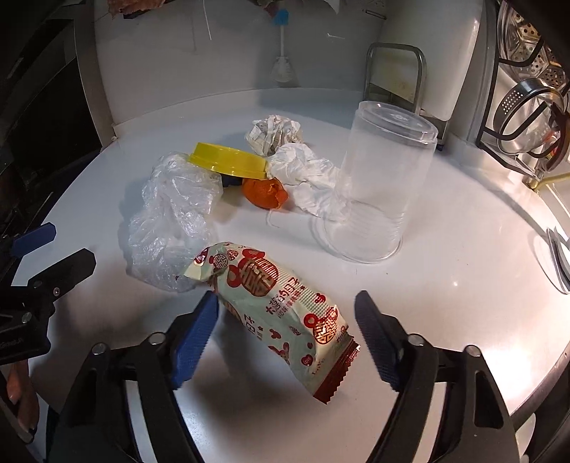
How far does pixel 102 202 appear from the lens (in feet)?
0.717

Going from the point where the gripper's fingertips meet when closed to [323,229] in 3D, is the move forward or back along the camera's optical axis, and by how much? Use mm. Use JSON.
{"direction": "forward", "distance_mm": 43}

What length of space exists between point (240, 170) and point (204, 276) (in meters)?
0.102

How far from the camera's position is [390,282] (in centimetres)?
13.8

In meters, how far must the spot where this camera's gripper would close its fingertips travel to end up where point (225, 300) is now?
0.037

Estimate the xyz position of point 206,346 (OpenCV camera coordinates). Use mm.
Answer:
(-47, 61, 114)

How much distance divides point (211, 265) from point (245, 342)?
0.048 m

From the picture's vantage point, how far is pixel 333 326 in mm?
87

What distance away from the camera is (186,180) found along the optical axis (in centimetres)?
15.9

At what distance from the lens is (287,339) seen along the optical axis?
94mm

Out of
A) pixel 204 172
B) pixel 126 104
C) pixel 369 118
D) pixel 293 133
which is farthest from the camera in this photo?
pixel 126 104

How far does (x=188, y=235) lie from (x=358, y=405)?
0.171 m

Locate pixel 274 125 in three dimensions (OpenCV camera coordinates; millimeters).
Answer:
(-13, -134, 225)

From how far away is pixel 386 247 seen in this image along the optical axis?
0.502 ft

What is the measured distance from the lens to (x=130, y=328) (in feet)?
0.384

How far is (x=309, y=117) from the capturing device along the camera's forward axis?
0.354m

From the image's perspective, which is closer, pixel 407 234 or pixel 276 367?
pixel 276 367

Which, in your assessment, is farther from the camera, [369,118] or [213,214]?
[213,214]

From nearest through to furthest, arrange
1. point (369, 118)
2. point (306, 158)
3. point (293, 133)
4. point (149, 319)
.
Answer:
1. point (369, 118)
2. point (149, 319)
3. point (306, 158)
4. point (293, 133)

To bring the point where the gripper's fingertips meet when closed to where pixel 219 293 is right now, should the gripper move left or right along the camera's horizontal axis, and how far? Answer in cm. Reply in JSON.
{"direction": "left", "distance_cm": 3.9}

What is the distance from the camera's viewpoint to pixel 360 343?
0.113m

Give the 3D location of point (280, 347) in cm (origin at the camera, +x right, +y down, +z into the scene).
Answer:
(-0.3, 5.1, 9.8)

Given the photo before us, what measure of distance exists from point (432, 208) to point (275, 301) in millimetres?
192

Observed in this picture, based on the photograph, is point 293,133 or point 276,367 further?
point 293,133

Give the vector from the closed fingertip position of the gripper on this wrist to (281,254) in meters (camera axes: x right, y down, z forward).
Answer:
(-0.004, -0.028, 0.028)

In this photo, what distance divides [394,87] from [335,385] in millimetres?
436

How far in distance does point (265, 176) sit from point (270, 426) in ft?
0.634
